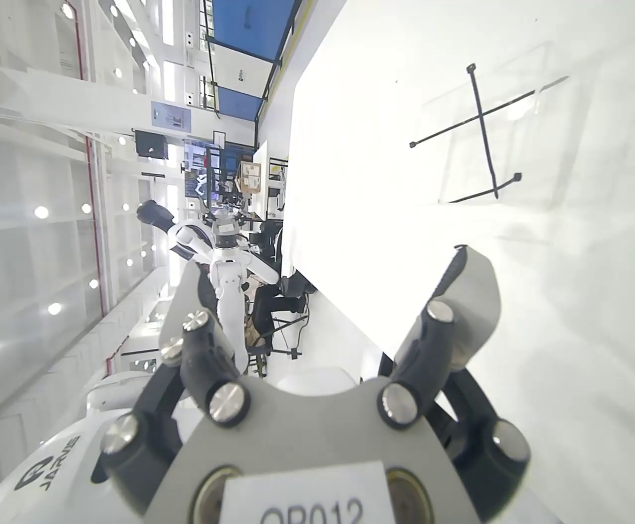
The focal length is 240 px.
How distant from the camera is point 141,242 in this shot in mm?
5591

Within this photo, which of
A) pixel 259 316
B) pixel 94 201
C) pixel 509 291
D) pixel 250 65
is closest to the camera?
pixel 509 291

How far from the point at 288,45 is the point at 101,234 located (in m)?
5.44

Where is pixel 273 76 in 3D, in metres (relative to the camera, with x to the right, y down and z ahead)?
(-0.778, -2.791, 3.599)

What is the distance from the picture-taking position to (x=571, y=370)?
0.472 ft

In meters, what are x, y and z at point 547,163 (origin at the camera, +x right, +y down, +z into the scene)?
(0.159, -0.060, 0.159)

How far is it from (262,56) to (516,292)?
4224 millimetres

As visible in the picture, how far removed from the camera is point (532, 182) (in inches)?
6.54

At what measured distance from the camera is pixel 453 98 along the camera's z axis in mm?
225

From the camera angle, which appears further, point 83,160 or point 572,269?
point 83,160

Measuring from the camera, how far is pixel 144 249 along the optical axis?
18.484ft

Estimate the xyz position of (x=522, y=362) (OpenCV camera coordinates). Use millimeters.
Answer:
(150, 85, 167)

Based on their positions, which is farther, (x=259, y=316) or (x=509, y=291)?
(x=259, y=316)

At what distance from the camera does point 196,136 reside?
470.0cm

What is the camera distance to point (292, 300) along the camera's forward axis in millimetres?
2391

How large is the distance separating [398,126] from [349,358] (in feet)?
5.67

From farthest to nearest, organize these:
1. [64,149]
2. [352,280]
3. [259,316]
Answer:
[64,149], [259,316], [352,280]

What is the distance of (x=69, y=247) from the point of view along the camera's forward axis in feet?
13.99

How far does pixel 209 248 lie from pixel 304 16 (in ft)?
8.38

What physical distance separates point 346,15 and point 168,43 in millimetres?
6456

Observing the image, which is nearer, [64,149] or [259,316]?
[259,316]

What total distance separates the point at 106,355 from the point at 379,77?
689.2cm

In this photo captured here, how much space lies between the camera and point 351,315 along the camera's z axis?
1.265 feet
